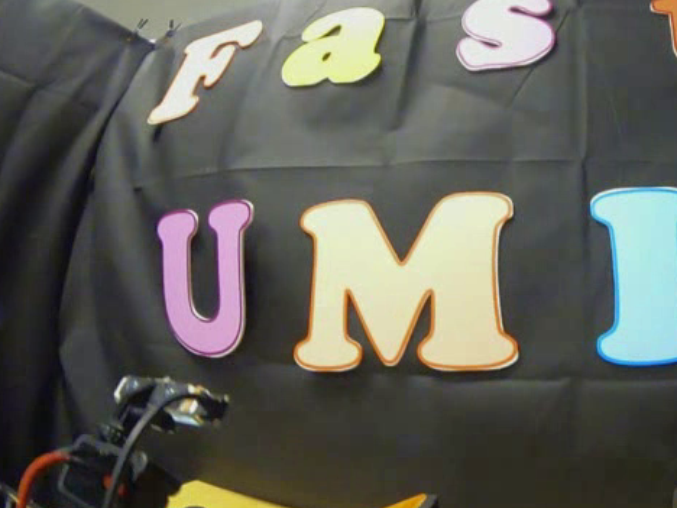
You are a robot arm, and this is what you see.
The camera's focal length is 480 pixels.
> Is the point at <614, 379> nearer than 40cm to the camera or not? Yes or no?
no
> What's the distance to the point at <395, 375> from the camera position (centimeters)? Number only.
73.7
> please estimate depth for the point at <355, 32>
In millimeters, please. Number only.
980
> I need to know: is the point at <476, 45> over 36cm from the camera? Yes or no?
yes
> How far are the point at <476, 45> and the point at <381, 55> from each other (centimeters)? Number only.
20.4
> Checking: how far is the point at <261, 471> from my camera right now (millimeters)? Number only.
818
